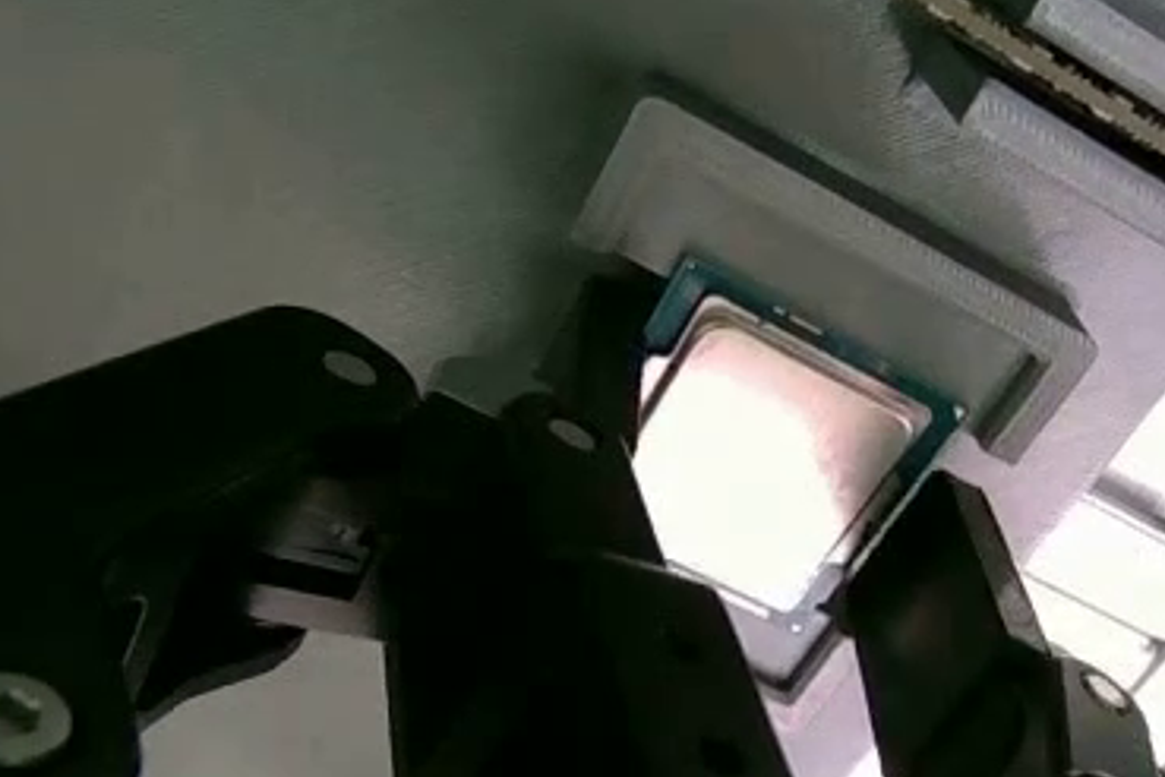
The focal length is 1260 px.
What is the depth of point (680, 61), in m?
0.134
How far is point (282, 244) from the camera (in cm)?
14.5
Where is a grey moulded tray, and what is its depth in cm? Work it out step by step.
Position in the image: (696, 184)
Opposite edges: (609, 157), (1068, 390)
Span in the image = √((1068 − 609)² + (390 − 157)²) = 515 px
True span ≈ 5.8 cm
Depth = focal length × true span / span in the image = 1260 × 5.8 / 515 = 14.2 cm
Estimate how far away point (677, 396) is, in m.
0.140
